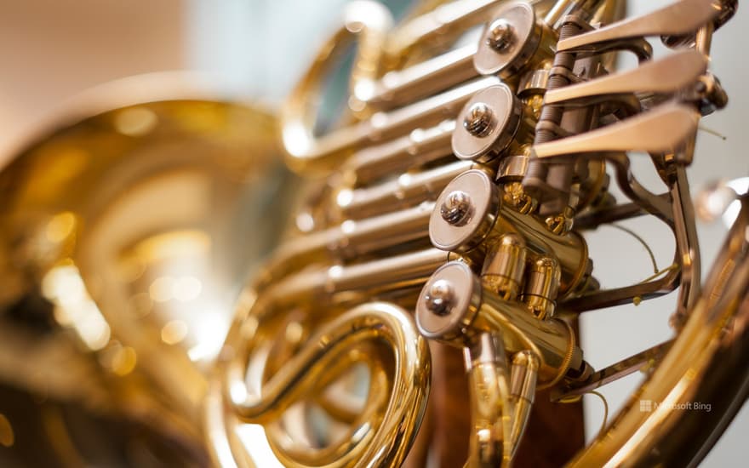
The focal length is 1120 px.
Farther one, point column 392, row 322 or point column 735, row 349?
Point column 392, row 322

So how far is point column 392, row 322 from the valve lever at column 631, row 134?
~0.151 metres

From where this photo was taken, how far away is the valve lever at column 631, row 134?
~0.419 metres

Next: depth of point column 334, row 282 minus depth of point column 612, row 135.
~0.185 metres

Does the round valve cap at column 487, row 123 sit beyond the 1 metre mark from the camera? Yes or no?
No

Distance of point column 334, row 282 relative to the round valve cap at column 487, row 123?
~0.170 metres

